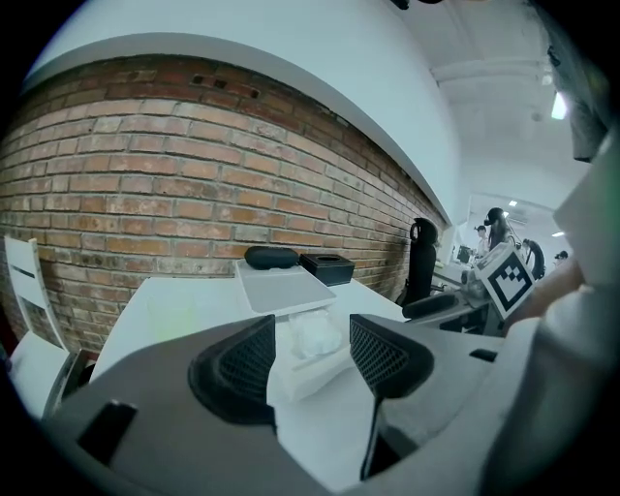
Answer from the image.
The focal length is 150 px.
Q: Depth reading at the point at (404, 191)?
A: 91.6 centimeters
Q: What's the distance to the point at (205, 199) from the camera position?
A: 35.7 centimeters
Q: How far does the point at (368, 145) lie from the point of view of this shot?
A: 62.6 centimeters
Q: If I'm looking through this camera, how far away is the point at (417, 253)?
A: 89.1 centimeters
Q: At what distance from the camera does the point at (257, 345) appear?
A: 6.3 centimeters
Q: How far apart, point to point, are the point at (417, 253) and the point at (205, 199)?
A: 118.0 centimeters
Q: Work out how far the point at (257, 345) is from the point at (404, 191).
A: 118.1 centimeters
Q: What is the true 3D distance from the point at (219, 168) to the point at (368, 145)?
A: 67.6 centimeters
